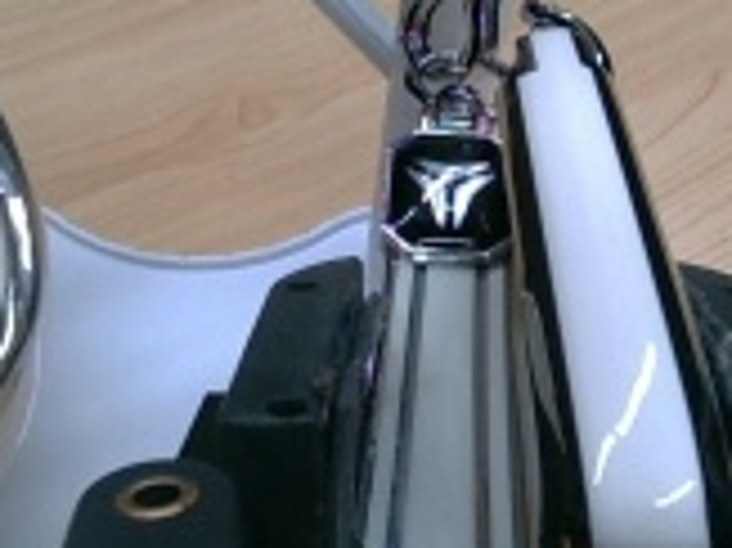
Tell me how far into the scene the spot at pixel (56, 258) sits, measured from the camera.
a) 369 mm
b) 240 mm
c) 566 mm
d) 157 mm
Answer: b) 240 mm
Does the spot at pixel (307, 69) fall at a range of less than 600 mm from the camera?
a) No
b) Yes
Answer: b) Yes
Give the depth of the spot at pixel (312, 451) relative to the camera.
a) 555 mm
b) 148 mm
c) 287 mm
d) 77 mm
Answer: d) 77 mm
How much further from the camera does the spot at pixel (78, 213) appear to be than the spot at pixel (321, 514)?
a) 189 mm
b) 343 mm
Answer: a) 189 mm
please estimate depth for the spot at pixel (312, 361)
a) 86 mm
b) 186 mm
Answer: a) 86 mm
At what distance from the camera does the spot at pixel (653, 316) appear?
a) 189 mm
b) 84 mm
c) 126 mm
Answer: b) 84 mm
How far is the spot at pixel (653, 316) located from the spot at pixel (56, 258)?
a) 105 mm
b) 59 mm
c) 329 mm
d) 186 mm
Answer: d) 186 mm
